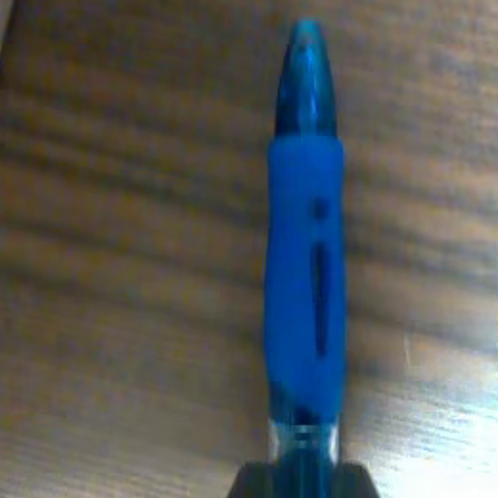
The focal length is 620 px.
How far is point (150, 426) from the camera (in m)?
0.105
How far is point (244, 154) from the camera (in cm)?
9.7
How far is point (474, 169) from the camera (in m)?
0.095
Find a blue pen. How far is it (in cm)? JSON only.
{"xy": [305, 265], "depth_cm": 9.0}
